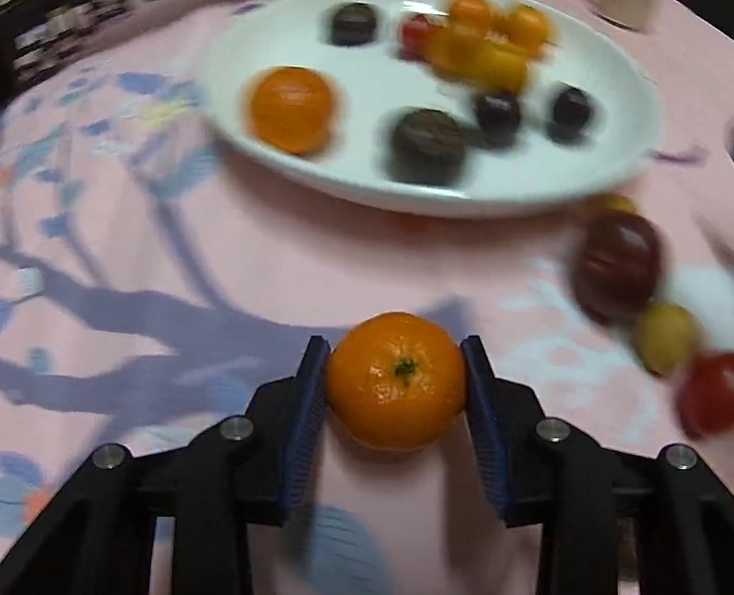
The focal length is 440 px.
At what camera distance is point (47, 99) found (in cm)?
26.1

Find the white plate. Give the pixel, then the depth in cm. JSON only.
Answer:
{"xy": [628, 154], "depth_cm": 16.2}

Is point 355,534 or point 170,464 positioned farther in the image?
point 355,534

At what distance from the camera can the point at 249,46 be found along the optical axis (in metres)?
0.228

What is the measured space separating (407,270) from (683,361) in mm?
113

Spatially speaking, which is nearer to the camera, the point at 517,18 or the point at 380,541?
the point at 380,541

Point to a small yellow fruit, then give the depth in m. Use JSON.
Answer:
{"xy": [664, 337], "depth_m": 0.130}

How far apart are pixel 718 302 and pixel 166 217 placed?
0.258 m

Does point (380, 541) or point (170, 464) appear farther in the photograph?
point (380, 541)

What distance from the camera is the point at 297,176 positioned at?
15.3 centimetres

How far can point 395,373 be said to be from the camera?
0.105 m

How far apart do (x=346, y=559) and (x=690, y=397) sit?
0.410 feet

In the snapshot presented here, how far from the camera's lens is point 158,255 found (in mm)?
174

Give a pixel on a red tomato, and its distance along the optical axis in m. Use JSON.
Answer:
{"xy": [715, 394], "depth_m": 0.111}

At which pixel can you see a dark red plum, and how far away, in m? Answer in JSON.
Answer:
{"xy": [618, 265], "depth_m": 0.133}

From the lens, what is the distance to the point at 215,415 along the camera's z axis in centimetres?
13.8

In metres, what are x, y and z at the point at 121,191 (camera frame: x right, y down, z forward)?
(-0.128, -0.050, 0.197)

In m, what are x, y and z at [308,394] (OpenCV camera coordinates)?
(-0.013, 0.022, 0.098)

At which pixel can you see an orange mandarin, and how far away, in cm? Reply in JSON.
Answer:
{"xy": [397, 380], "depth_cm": 10.4}

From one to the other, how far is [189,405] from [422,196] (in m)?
0.107

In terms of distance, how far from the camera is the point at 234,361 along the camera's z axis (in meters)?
0.148

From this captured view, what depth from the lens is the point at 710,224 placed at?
0.177m
